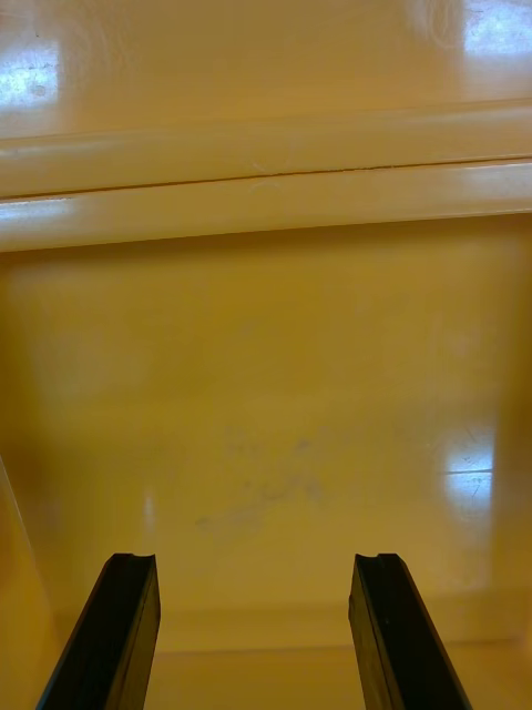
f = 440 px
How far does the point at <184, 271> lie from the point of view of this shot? about 20.0 cm
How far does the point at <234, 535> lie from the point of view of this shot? about 25.2 cm
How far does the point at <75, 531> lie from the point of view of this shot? about 25.2 cm
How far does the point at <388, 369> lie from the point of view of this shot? about 21.6 cm
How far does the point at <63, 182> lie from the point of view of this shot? about 12.6 cm
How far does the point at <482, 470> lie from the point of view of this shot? about 23.8 cm
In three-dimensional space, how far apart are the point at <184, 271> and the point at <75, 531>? about 16.6 cm
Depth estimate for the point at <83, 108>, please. about 17.7 cm
